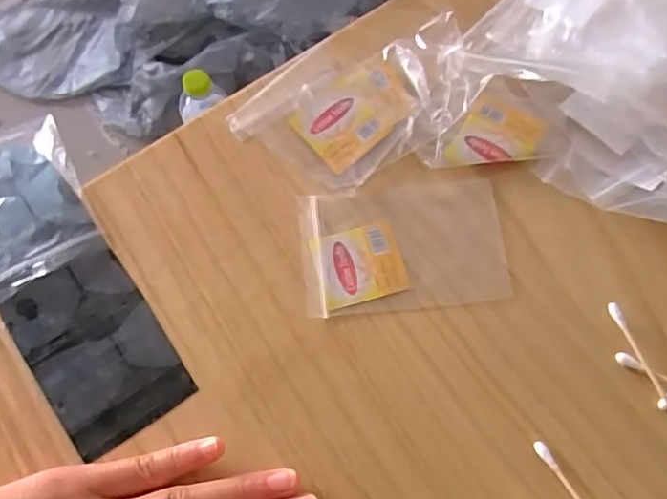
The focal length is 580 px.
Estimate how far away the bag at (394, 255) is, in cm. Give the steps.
Edge pixels: (304, 256), (502, 236)
Physical size ≈ 10.1 cm
Size in the image = √((502 - 304)² + (256 - 236)²) = 199 px
Depth = focal length · physical size / size in the image = 580 · 10.1 / 199 = 29.4 cm
